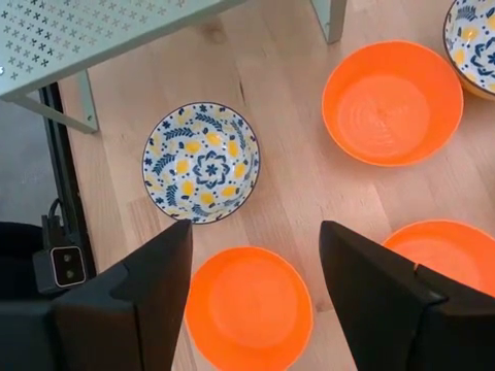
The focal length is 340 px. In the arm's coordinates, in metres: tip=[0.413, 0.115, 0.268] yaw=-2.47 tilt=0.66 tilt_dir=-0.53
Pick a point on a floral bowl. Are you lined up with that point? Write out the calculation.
Floral bowl: pixel (202, 162)
Going straight down, the gripper lands at: (303, 262)
Gap right in the picture ≈ -0.106 m
Gap up in the picture ≈ 0.112 m
Picture right, in the arm's axes = (cos(yaw), sin(yaw)) = (cos(-2.47), sin(-2.47)) = (-0.783, -0.622)
Picture up, in the arm's axes = (-sin(yaw), cos(yaw)) = (0.622, -0.783)
Move = gap right × picture right + gap up × picture up = -0.106 × (-0.783, -0.622) + 0.112 × (0.622, -0.783) = (0.153, -0.022) m
New position = tip + move = (0.413, 0.115) + (0.153, -0.022) = (0.566, 0.093) m
Length of the move = √(0.153² + (-0.022)²) = 0.155 m
Lined up (within 0.02 m)? 0.155 ≥ 0.02, so no
